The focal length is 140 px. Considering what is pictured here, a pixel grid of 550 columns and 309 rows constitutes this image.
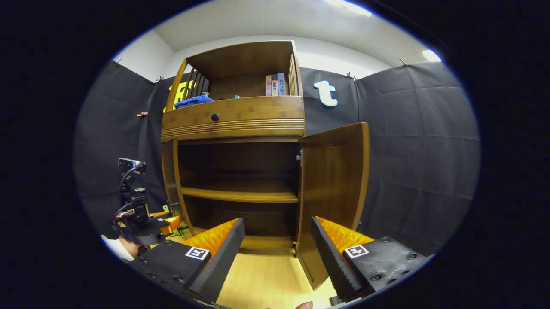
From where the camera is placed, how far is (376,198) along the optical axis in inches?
31.18

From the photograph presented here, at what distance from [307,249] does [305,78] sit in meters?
1.244

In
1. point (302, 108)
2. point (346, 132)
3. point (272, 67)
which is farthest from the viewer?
point (272, 67)

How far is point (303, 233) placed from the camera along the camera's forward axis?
38.6cm

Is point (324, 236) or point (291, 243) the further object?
point (291, 243)

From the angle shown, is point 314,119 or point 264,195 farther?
point 314,119

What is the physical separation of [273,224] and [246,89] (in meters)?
0.955

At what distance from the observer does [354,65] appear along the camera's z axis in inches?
38.26

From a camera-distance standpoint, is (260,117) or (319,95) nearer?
(260,117)

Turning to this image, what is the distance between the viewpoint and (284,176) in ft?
2.771

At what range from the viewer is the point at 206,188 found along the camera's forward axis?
55.2 centimetres

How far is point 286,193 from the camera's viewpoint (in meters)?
0.513

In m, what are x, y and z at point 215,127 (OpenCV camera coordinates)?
(-0.199, -0.113, 0.414)

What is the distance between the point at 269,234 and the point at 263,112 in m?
0.638

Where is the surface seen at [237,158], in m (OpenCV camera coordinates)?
(-0.240, 0.005, 0.836)

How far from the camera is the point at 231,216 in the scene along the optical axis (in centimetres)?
78.1

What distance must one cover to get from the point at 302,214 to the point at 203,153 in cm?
72.6

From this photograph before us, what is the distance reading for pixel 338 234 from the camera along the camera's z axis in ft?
0.313

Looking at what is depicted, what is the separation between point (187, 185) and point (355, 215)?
0.696 m

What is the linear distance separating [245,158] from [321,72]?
105.7 cm

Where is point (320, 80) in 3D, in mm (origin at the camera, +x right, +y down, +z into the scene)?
(383, -753, 956)

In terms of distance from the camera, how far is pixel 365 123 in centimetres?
13.6

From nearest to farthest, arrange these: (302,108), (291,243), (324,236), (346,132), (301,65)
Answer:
(324,236), (346,132), (302,108), (291,243), (301,65)
